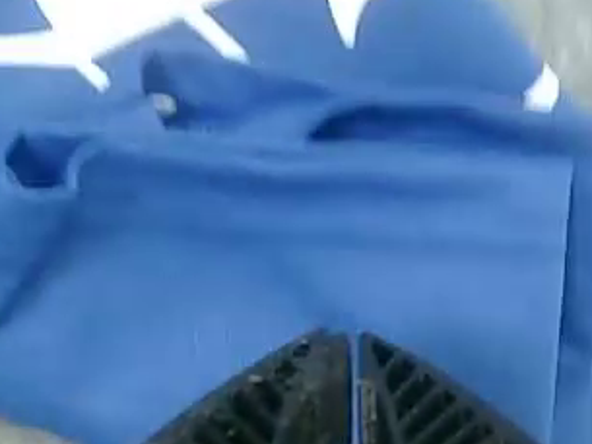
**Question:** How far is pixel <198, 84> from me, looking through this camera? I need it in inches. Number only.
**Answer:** 6

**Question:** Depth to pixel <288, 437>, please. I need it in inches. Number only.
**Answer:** 4

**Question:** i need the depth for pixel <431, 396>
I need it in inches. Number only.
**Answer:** 4

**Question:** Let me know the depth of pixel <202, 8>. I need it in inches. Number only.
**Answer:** 7

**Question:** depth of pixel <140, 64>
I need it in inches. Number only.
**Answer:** 6

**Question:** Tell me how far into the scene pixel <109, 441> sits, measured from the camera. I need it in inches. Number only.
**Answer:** 7

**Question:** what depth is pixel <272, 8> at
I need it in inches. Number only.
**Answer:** 6

